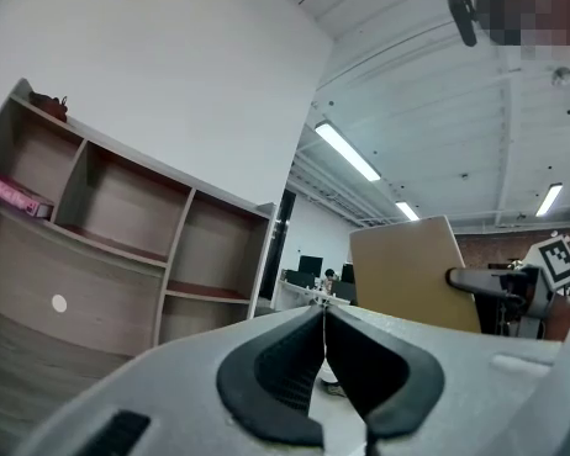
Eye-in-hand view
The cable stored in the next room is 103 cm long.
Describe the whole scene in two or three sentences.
A black two-fingered gripper reaches over a pale surface in a large indoor room. A wooden shelving unit with open compartments stands on the left against a white wall, and a tan panel stands on the right near a dark mechanical device. Monitors are visible in the background beneath a white ceiling with bright strip lights.

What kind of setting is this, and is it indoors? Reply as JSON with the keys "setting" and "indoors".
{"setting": "office or workspace", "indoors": true}

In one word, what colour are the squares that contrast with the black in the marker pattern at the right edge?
White

How far into the scene is the point at column 416, row 272, counting from the camera?
Approximately 0.21 m

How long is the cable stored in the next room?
103 cm

Checking: how far is the spot at column 223, row 104 from my camera right now?
Approximately 0.64 m

Range to the spot at column 201, row 184?
Approximately 0.60 m

